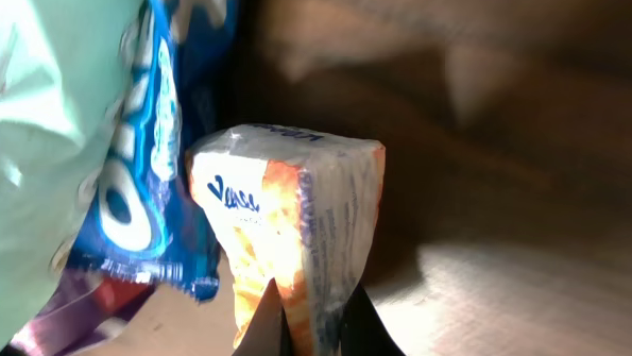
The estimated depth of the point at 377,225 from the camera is 10.0 cm.
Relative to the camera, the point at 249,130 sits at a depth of 8.1 cm.
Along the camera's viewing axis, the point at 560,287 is 8.2 cm out.
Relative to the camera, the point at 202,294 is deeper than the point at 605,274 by 3.1 cm.
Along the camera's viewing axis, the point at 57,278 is 8.8 cm out.
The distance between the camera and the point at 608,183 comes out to 7.1 cm.
